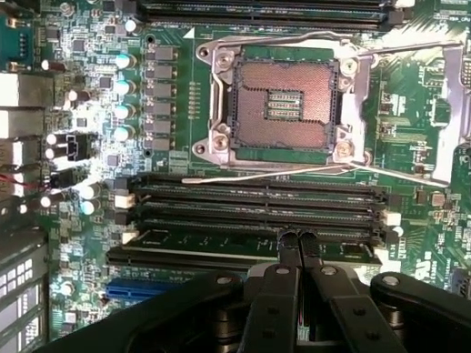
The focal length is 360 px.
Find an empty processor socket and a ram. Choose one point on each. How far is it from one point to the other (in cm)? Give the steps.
Empty processor socket: pixel (283, 104), depth ≈ 20.3 cm
Ram: pixel (210, 236), depth ≈ 20.3 cm
Difference across the image ≈ 8.5 cm
Depth difference = 20.3 − 20.3 = 0.0 cm
Distance = √(difference across the image² + depth difference²) = √(8.5² + 0.0²) = 8.5 cm
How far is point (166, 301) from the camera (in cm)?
9.0
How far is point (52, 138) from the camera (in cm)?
20.1
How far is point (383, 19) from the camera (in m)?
0.190
